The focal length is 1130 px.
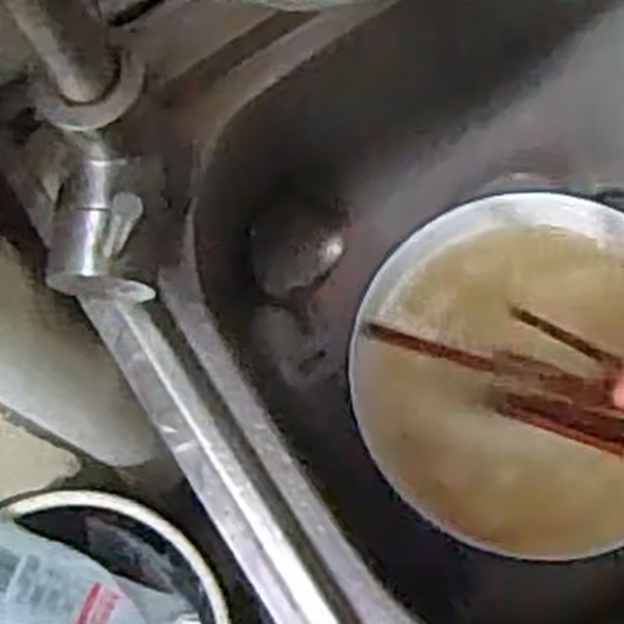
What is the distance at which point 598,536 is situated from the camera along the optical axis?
0.574 m

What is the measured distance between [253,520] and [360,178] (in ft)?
0.848

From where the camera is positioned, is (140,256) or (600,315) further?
(600,315)

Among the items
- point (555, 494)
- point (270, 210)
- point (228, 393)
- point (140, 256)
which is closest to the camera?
point (140, 256)

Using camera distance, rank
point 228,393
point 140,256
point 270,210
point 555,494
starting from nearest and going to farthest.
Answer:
1. point 140,256
2. point 228,393
3. point 555,494
4. point 270,210

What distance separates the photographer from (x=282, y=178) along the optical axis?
663 mm

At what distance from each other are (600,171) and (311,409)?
0.764 feet

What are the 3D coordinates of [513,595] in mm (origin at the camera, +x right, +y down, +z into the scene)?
(111, 156, 616)

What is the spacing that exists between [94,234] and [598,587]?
344mm

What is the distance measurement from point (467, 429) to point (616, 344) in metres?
0.095

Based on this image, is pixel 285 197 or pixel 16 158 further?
pixel 285 197

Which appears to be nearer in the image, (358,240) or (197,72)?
(197,72)

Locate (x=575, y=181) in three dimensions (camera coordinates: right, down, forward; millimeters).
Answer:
(162, -80, 695)

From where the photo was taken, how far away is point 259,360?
0.648m

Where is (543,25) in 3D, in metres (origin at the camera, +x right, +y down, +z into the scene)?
(0.138, -0.170, 0.674)

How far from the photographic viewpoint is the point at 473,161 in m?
0.691

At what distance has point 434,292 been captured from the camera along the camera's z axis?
0.614 m

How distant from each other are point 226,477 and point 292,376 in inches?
6.36

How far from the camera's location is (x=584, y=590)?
2.008 feet

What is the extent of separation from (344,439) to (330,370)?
4.1cm

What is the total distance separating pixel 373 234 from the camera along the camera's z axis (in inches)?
26.83

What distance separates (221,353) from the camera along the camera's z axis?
512 mm

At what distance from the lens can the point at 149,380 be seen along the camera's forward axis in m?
0.504
